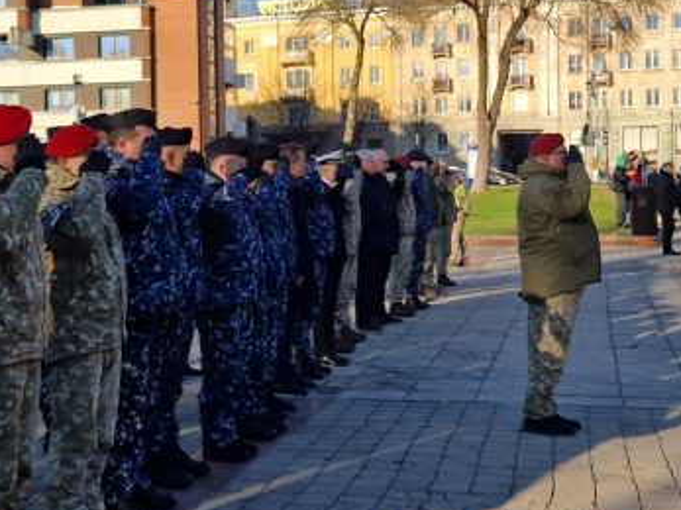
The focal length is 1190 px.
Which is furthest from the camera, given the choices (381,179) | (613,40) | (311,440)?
(613,40)

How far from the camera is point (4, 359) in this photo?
4.40 m

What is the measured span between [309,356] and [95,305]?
202 inches

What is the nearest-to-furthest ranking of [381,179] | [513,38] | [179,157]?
[179,157]
[381,179]
[513,38]

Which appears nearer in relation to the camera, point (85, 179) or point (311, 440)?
point (85, 179)

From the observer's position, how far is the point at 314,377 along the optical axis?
10.0 metres

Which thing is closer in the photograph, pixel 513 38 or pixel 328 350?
pixel 328 350

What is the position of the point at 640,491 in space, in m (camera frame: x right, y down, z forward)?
(1.60, 1.27, 6.59)

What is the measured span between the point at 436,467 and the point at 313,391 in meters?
2.61

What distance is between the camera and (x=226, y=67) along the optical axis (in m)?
73.9

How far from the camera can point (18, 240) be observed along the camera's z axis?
4.15m

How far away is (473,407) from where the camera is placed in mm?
8871

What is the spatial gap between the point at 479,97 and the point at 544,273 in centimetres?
3786

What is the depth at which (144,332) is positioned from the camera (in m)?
5.88

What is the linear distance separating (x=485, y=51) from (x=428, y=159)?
30.4m

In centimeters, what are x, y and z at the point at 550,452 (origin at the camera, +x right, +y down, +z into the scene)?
(128, 121, 749)

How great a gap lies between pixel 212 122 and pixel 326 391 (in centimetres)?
5859

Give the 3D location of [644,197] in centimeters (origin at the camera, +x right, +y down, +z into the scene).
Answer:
(663, -128, 2663)

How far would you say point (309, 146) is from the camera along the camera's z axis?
1130cm

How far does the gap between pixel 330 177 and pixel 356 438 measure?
13.7 feet

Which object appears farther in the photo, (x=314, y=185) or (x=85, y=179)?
(x=314, y=185)

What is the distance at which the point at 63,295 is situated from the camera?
5060 mm

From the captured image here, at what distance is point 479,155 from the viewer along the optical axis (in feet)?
154
